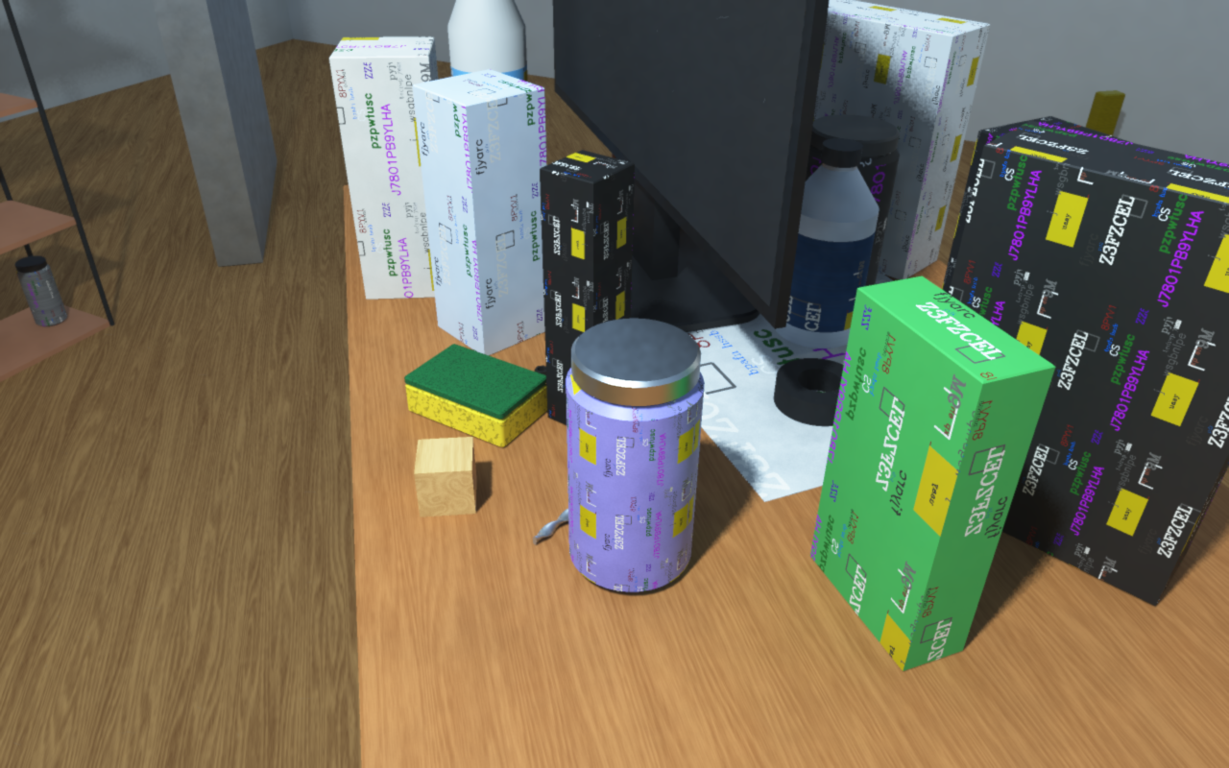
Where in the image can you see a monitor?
(701, 142)

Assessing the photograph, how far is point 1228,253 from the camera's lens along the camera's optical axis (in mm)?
423

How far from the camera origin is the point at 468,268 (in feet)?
2.301

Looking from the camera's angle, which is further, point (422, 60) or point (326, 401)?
point (326, 401)

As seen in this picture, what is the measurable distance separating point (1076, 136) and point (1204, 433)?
0.552ft

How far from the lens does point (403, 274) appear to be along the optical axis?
80.3 centimetres

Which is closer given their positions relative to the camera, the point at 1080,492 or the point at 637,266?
the point at 1080,492

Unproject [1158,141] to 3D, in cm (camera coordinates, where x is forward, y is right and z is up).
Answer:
(301.1, 178.9, 79.8)

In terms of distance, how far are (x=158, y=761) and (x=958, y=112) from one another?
1194mm

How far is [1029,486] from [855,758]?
0.206 m

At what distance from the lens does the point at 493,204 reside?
67.5 cm

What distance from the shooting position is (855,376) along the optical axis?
0.466m

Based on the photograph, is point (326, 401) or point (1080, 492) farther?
point (326, 401)

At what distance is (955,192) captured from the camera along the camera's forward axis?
112.28 inches

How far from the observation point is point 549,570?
21.12 inches

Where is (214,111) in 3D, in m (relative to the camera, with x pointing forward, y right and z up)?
(2.145, -0.937, 0.638)

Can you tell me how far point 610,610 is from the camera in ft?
1.678

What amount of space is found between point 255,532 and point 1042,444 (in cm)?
132.4
